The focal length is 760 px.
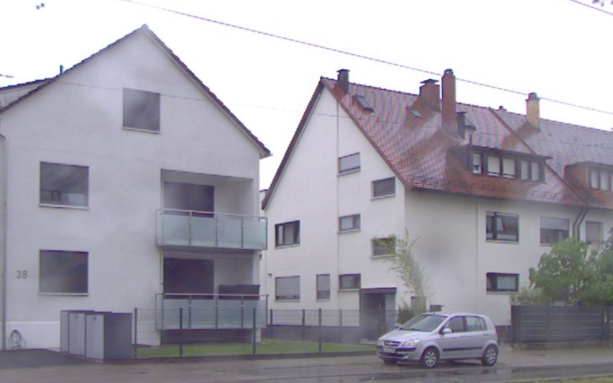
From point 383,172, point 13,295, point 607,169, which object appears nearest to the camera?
point 13,295

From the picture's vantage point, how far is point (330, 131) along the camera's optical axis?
3767cm

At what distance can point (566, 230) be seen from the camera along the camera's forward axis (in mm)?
39985

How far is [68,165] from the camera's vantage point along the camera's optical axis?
82.6 ft

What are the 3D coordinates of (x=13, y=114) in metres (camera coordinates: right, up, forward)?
(-9.45, 2.43, 24.10)

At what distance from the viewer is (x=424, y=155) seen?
36.1 metres

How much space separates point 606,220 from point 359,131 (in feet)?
39.8

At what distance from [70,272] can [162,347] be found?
15.7 feet

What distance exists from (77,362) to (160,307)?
23.8ft

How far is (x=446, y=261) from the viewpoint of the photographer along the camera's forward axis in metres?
34.8

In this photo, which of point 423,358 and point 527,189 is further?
point 527,189

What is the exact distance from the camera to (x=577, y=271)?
32.4m

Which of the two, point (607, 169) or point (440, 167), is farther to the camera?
point (607, 169)

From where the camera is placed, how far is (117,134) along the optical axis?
86.1ft

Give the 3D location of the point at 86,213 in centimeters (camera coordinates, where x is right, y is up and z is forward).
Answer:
(-744, -69, 2517)

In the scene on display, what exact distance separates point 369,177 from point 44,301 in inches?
657

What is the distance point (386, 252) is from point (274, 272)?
8592 mm

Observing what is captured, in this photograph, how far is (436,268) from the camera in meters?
34.4

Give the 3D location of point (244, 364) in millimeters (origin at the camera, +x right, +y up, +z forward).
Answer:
(-1607, -4277, 19351)

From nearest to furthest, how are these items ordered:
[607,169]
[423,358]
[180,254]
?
[423,358]
[180,254]
[607,169]

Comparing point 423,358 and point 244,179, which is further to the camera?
point 244,179

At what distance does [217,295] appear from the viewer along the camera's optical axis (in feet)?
89.2

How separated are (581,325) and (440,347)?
43.9 ft
